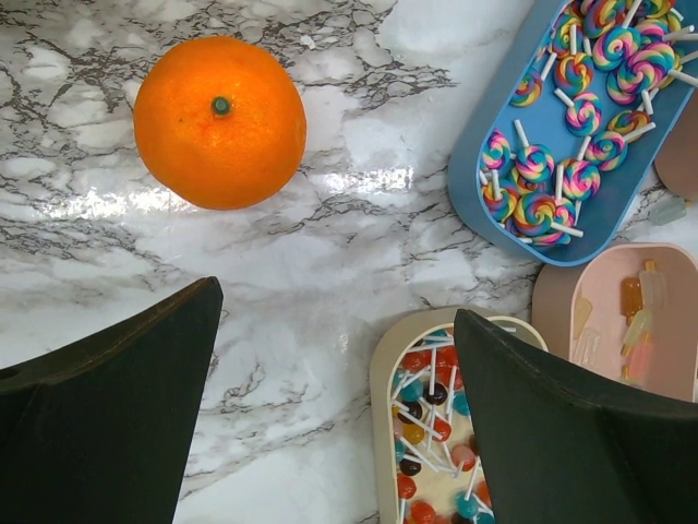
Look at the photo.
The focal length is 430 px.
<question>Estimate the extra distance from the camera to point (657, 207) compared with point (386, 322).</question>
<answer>4.0 cm</answer>
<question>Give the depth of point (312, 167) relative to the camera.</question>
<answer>24.6 cm</answer>
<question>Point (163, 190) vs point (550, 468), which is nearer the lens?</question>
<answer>Point (550, 468)</answer>
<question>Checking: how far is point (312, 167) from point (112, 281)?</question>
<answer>12.5 cm</answer>
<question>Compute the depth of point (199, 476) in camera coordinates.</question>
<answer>25.0 cm</answer>
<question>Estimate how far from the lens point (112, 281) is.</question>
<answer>22.7 cm</answer>
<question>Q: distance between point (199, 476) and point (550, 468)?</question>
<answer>23.0 cm</answer>
